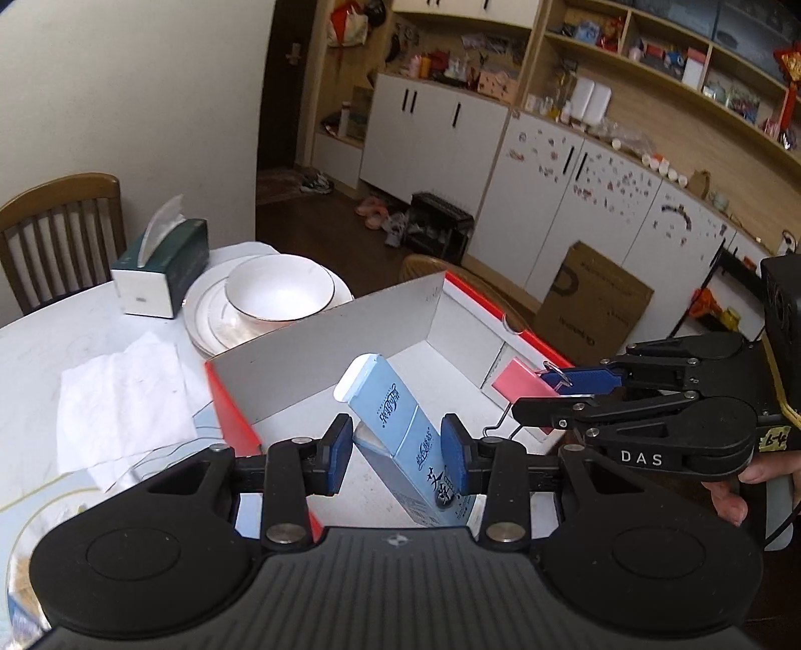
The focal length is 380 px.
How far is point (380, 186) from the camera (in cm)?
239.1
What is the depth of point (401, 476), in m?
0.136
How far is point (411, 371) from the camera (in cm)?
44.0
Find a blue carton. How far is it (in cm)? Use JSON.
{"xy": [396, 436], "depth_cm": 13.5}
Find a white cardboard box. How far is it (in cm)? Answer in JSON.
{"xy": [438, 332], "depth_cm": 46.2}
